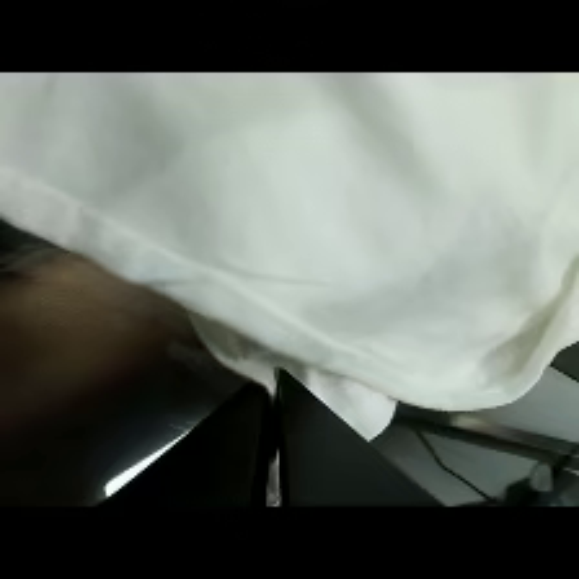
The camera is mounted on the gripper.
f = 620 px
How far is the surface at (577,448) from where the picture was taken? 13.8 in
